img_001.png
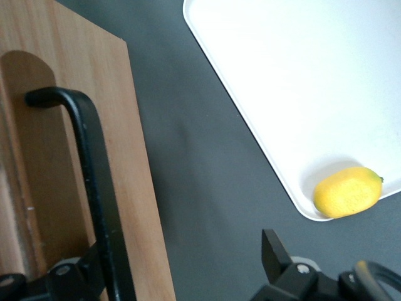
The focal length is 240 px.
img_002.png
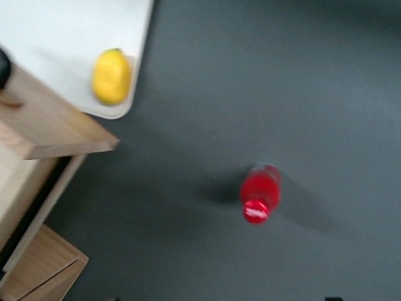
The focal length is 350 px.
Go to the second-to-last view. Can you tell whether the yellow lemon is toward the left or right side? right
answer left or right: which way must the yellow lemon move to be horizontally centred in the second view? right
